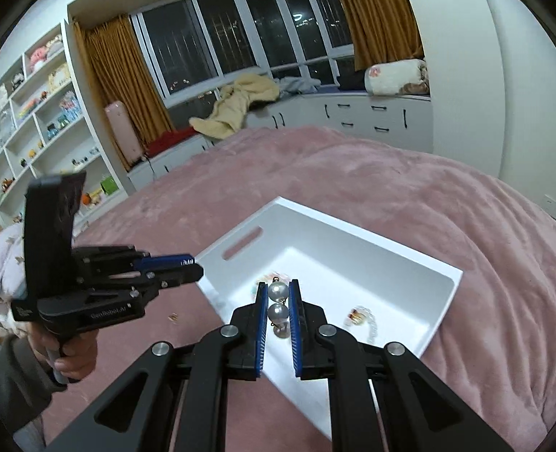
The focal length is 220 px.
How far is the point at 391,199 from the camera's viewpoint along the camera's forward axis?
40.3cm

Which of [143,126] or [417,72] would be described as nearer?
[417,72]

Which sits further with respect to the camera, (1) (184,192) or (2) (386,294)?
(1) (184,192)

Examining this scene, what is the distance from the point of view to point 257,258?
0.376m

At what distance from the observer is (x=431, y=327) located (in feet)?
0.652

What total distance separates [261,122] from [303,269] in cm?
179.2

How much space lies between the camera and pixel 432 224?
31.1 centimetres

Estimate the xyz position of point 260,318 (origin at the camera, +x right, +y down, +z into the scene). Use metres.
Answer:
(-0.007, 0.038, 0.086)

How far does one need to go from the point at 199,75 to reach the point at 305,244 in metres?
2.404

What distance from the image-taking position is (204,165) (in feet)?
3.222

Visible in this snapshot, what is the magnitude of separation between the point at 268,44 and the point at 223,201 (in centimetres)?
260.7

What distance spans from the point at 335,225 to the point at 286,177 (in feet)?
1.128

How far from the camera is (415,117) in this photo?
1.113 meters

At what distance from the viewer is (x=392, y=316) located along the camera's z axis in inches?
9.55

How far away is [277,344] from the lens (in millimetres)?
262

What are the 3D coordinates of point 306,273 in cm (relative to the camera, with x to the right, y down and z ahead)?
(4.5, 7.7, 35.0)

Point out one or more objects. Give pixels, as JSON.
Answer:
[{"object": "pearl drop earring", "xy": [278, 301]}]

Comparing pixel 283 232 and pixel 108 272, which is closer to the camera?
pixel 108 272
